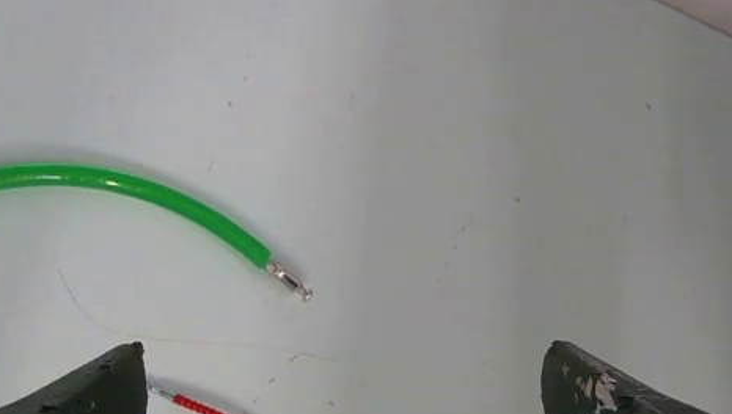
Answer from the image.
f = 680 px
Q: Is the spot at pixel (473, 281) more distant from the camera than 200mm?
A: yes
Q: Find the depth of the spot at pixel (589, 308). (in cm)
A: I'd estimate 50.6cm.
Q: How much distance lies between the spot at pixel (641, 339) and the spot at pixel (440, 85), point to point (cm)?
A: 24.8cm
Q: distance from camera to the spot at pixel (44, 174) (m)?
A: Around 0.364m.
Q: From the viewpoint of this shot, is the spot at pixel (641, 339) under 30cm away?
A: no
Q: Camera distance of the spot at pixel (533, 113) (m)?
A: Estimated at 0.546m.
